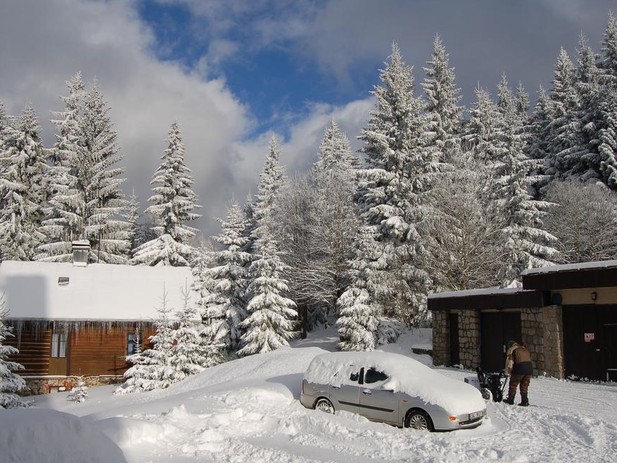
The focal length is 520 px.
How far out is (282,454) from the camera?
9.66 metres

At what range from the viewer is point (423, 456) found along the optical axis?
935 cm

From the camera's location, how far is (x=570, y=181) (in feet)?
123

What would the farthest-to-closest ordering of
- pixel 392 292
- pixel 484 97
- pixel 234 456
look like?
pixel 484 97 → pixel 392 292 → pixel 234 456

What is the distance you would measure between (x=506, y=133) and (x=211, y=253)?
72.3 ft

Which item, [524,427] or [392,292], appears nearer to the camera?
[524,427]

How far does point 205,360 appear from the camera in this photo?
91.1 feet

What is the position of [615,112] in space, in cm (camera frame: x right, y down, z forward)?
(2163, -838, 3654)

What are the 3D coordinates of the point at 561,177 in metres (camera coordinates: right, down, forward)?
(19.99, -4.30, 41.03)

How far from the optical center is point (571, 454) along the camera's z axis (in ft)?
29.6

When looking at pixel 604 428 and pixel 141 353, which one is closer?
pixel 604 428

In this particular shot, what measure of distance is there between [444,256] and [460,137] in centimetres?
1373

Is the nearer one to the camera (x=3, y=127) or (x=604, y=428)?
(x=604, y=428)

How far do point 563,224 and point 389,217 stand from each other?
37.8 ft

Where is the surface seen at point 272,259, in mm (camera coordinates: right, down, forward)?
(-2154, 1706, 31272)

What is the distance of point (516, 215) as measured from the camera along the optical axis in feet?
99.5

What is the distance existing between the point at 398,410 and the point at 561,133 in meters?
37.4

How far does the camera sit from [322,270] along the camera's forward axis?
3461cm

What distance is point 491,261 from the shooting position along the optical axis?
29271 mm

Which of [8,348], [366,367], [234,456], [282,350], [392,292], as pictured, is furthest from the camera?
[392,292]

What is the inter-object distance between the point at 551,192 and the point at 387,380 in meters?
29.0

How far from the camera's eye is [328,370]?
529 inches

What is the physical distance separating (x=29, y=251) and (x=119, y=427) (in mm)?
33673
